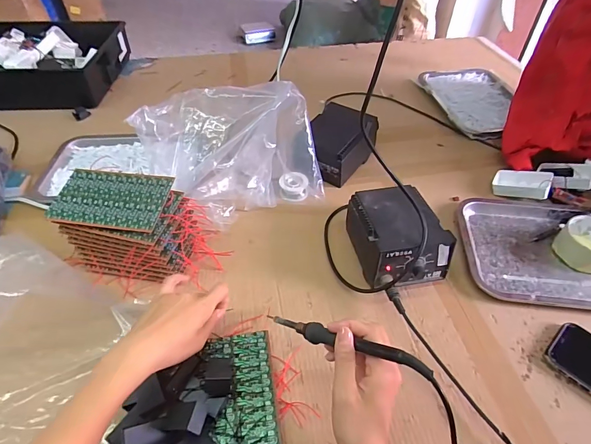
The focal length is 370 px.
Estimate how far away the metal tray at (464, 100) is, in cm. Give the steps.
Opposite edges: (420, 73), (500, 138)
Physical size: about 25.8 cm
Apparent size = sqrt((500 - 420)^2 + (138 - 73)^2) = 103 px
Depth = focal length * physical size / apparent size = 370 * 25.8 / 103 = 92.7 cm
